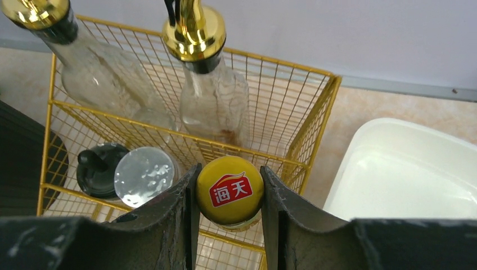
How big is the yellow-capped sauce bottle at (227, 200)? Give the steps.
Physical span ≈ 3.4 cm
Edges: (223, 228), (235, 156)
Span in the image = √((235 − 223)² + (228 − 156)²) = 73 px
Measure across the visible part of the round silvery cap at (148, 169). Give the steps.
Physical span ≈ 5.5 cm
Edges: (116, 191), (169, 156)
Span in the image = √((169 − 116)² + (191 − 156)²) = 64 px
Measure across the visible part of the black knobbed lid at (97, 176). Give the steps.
Physical span ≈ 5.8 cm
Edges: (93, 196), (105, 142)
Span in the image = √((105 − 93)² + (196 − 142)²) = 55 px
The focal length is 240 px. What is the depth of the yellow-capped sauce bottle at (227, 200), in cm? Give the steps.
Depth = focal length × physical span ÷ span in the image = 240 × 3.4 ÷ 73 = 11.2 cm
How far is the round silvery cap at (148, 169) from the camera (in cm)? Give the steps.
Depth = focal length × physical span ÷ span in the image = 240 × 5.5 ÷ 64 = 20.6 cm
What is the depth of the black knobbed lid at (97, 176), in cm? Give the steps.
Depth = focal length × physical span ÷ span in the image = 240 × 5.8 ÷ 55 = 25.3 cm
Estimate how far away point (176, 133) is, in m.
0.216
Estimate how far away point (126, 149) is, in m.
0.270
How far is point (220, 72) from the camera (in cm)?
16.2
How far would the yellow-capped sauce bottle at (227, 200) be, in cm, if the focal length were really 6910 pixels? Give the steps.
Depth = focal length × physical span ÷ span in the image = 6910 × 3.4 ÷ 73 = 321.8 cm
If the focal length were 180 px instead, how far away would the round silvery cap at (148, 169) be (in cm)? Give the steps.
Depth = focal length × physical span ÷ span in the image = 180 × 5.5 ÷ 64 = 15.5 cm
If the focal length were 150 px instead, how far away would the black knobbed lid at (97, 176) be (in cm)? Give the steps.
Depth = focal length × physical span ÷ span in the image = 150 × 5.8 ÷ 55 = 15.8 cm
